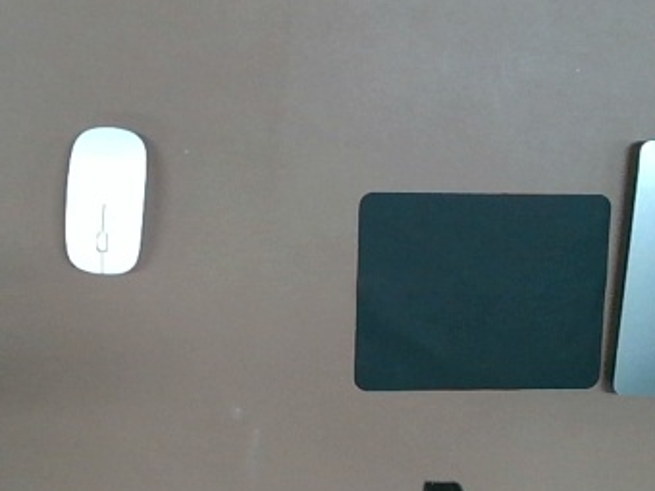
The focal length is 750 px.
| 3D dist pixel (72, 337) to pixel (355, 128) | 278 millimeters |
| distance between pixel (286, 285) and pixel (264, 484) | 169 millimeters |
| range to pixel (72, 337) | 579 millimeters |
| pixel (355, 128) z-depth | 586 millimeters |
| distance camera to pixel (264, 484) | 626 millimeters |
